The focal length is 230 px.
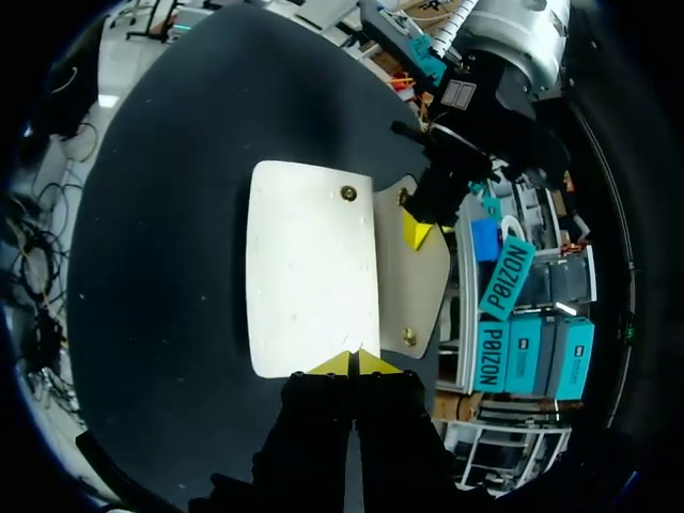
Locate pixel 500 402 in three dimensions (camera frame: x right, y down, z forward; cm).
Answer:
(168.5, 157.9, 183.0)

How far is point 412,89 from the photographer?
107.9 cm

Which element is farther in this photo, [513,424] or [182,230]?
[513,424]

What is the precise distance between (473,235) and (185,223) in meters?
1.02

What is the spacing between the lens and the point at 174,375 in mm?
147

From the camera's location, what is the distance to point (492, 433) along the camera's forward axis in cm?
182.1

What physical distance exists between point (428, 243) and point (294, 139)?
9.23 inches

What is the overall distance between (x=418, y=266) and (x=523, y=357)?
93.6 centimetres

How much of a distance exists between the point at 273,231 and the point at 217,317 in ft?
0.35

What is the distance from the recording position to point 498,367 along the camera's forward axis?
0.79m

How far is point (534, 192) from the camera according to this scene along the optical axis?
6.218 ft

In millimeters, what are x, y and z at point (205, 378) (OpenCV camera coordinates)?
(-150, 115, 170)

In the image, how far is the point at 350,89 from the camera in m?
0.38

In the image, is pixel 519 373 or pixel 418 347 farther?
pixel 519 373

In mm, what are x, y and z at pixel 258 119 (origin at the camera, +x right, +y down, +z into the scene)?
(-129, -196, 237)

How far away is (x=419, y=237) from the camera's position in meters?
0.20

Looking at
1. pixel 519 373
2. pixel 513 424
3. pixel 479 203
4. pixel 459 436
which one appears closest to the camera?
pixel 519 373

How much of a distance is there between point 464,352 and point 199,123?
112.2 centimetres

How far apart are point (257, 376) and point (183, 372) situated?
0.278 ft

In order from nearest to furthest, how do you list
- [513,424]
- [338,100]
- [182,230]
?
1. [182,230]
2. [338,100]
3. [513,424]

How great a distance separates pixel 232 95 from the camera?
0.21 m

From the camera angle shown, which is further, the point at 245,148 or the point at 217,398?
the point at 245,148

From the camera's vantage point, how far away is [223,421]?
17.1 cm
